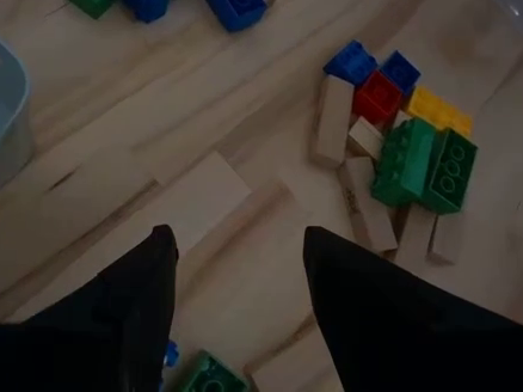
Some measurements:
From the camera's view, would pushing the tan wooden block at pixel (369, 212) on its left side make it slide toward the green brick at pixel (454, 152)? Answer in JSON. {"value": "yes"}
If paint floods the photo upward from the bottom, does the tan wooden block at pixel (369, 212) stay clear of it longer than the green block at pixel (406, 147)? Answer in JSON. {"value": "no"}
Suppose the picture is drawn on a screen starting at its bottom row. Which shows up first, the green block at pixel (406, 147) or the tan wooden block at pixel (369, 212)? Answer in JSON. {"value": "the tan wooden block"}
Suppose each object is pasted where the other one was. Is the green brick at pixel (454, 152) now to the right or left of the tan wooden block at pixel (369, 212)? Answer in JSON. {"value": "left"}
